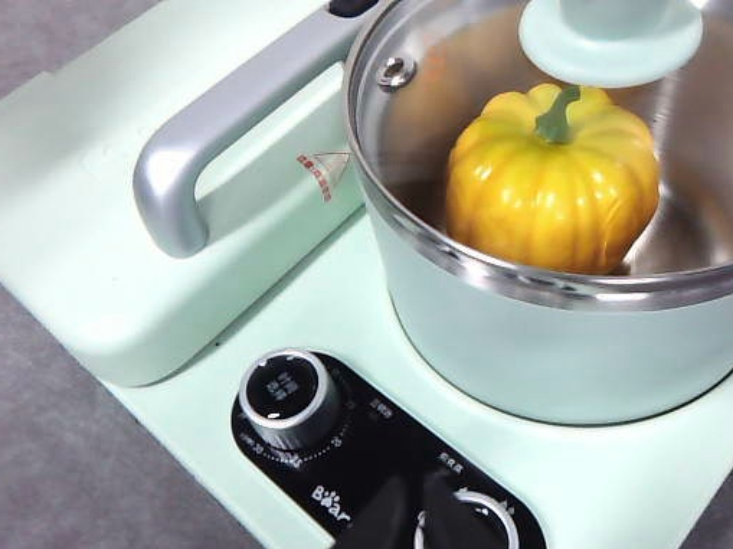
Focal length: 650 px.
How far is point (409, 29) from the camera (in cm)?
22.5
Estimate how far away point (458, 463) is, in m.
0.235
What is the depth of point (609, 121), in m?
0.236
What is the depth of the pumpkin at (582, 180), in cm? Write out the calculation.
Physical size ≈ 7.7 cm
Opposite edges: (448, 164), (658, 190)
Apparent size = √((658 - 448)² + (190 - 164)²) = 212 px
Depth = focal length · physical size / apparent size = 650 · 7.7 / 212 = 23.6 cm
